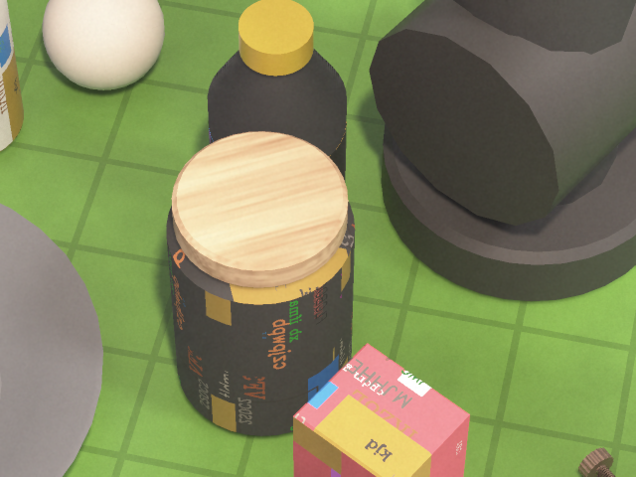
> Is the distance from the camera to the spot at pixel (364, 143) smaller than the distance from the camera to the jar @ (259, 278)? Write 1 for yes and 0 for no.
0
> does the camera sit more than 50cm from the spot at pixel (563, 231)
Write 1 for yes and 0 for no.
1
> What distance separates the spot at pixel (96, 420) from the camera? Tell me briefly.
Close to 97.8cm.
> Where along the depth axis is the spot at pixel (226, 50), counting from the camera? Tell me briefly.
The depth is 110.3cm.
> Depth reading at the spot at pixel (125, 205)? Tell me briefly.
That's 104.7cm.
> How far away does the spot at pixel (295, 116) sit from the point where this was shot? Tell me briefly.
I'd estimate 93.1cm.
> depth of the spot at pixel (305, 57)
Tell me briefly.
Close to 91.8cm.
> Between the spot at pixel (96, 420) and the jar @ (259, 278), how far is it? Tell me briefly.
~13.5cm
